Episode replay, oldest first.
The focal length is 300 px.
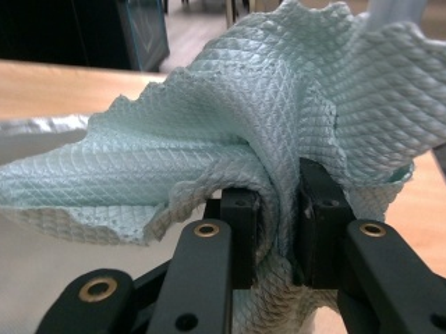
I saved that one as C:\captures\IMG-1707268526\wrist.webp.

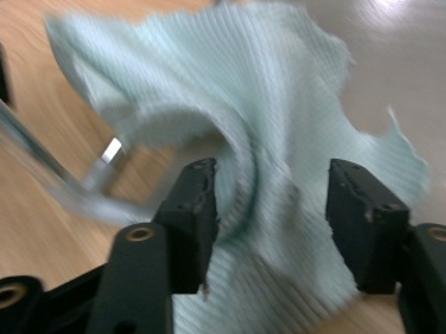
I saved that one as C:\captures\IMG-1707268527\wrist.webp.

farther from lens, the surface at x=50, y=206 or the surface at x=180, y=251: surface at x=50, y=206
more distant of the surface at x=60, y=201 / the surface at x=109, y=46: surface at x=60, y=201
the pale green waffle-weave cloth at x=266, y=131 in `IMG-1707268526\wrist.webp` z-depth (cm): 9
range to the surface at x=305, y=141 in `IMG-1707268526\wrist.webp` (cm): 10
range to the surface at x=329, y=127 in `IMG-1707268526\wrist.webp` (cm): 10
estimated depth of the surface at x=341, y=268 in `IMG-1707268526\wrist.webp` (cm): 7
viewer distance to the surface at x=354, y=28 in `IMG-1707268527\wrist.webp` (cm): 21
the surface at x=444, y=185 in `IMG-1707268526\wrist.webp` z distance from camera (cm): 26
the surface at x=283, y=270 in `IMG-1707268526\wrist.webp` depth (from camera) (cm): 9
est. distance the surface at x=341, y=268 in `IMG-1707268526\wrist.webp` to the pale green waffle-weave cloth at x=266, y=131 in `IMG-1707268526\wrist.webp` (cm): 4
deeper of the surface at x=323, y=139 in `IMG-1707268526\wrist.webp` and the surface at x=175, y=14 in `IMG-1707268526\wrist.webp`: surface at x=175, y=14 in `IMG-1707268526\wrist.webp`
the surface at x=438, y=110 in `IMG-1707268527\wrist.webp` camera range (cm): 16
